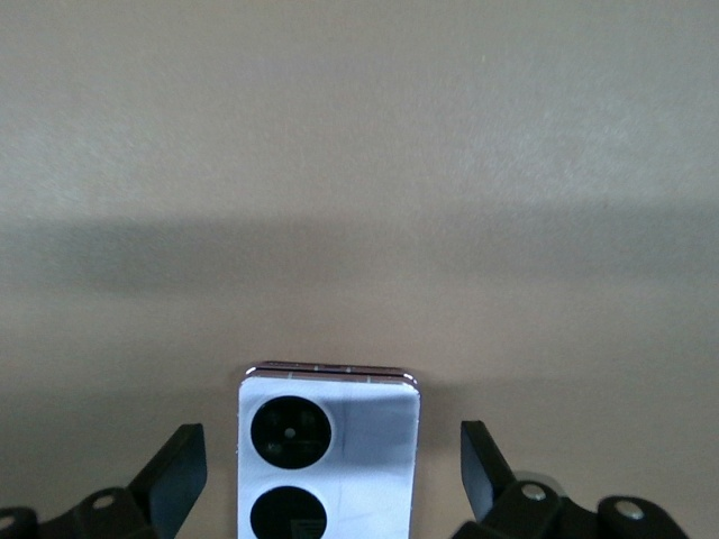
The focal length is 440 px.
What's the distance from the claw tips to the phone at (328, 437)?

roughly 0.012 m

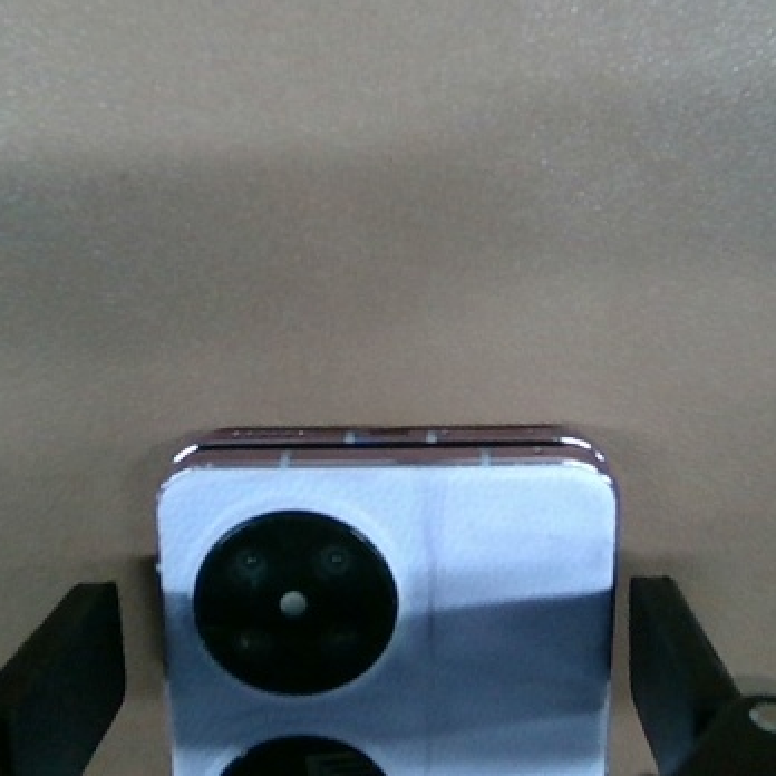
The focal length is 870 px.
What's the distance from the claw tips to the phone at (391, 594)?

roughly 0.031 m

